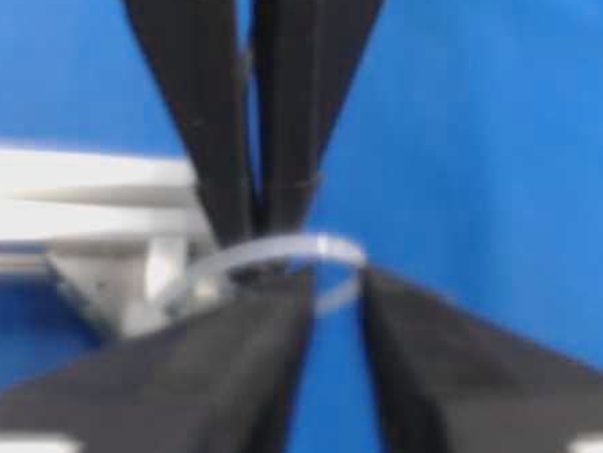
the spot at <125, 83> z-depth: 0.312 m.
the spot at <546, 408> distance from lens: 0.067 m.
the spot at <495, 338> camera range: 0.091 m.
farther object (the spot at <450, 351> | the spot at <45, 90>): The spot at <45, 90>.
the spot at <217, 338> depth: 0.092 m.
